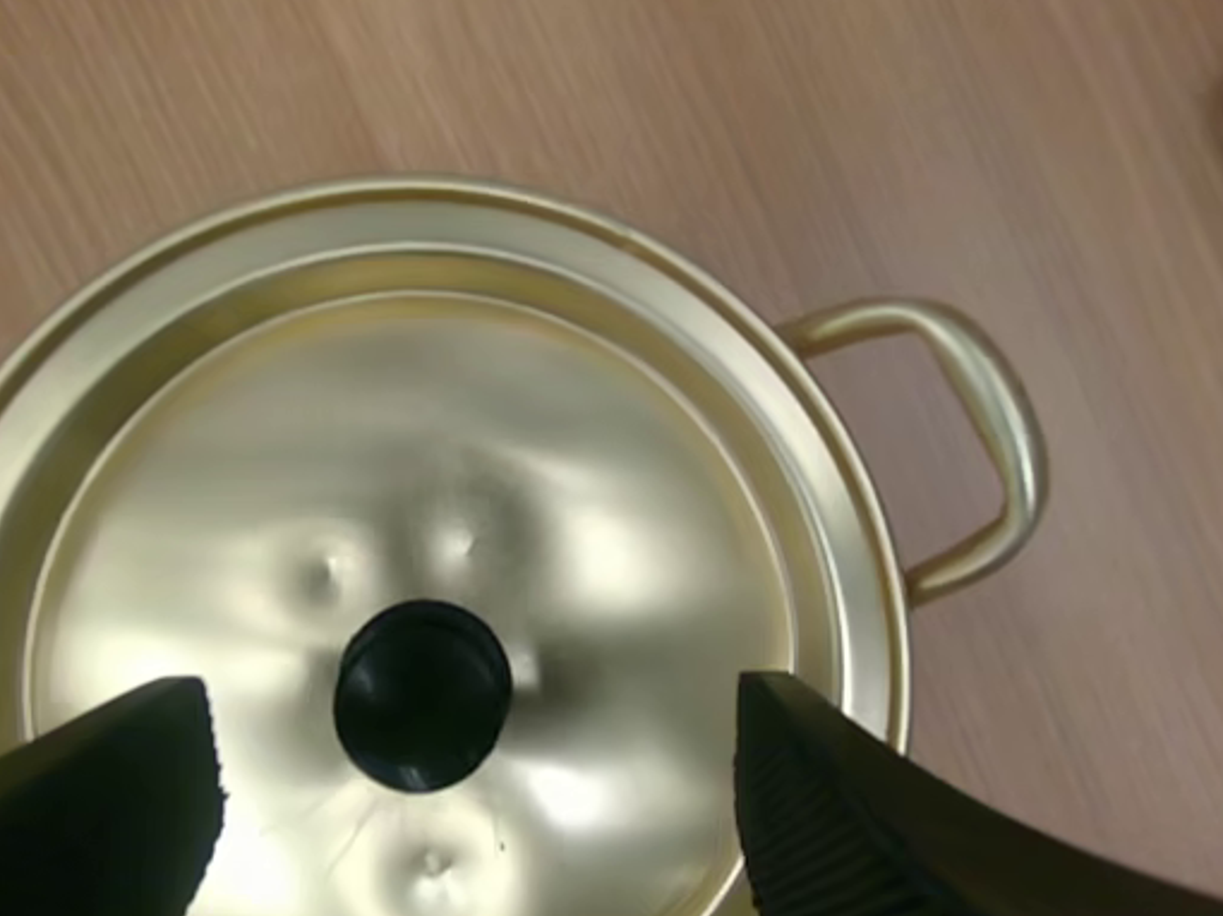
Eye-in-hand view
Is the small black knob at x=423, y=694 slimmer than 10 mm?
no

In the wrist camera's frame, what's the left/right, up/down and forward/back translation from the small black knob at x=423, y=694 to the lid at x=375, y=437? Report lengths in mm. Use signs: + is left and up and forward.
14, 38, 35

